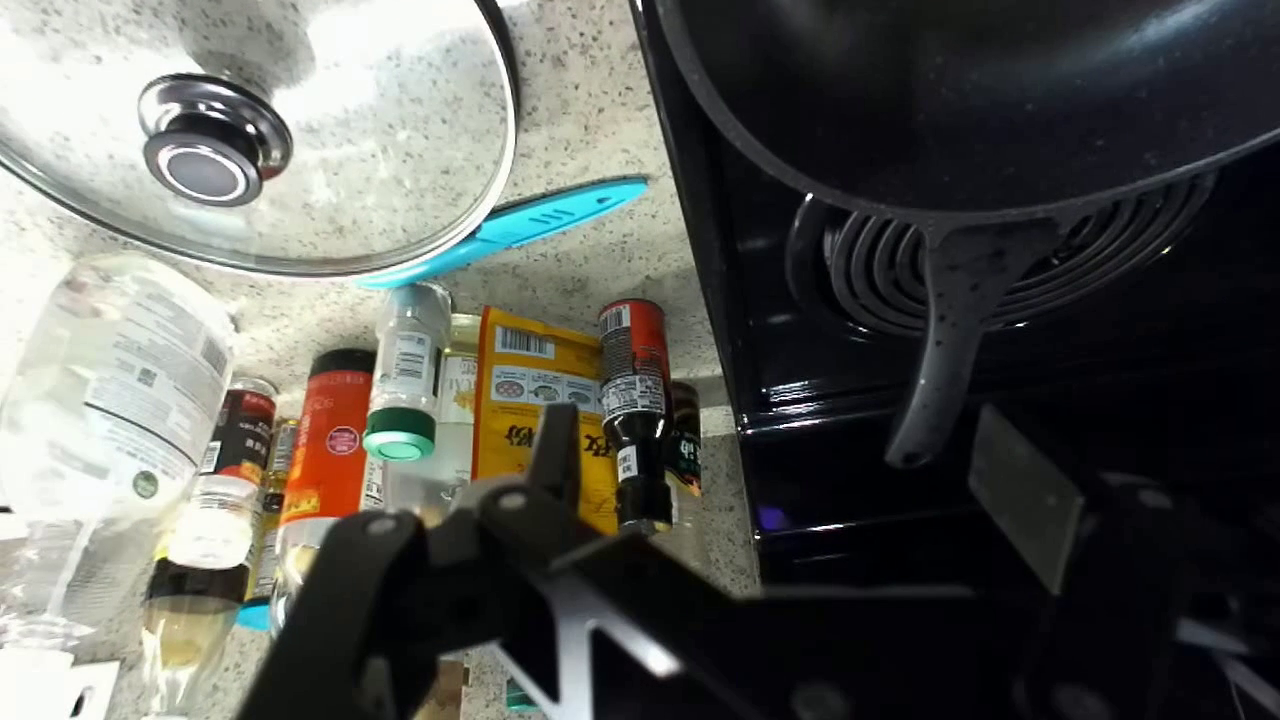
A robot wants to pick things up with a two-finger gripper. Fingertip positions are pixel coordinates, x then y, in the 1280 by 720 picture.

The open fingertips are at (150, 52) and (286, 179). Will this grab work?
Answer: Yes

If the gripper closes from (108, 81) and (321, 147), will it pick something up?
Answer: Yes

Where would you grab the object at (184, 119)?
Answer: [[112, 73], [317, 158]]

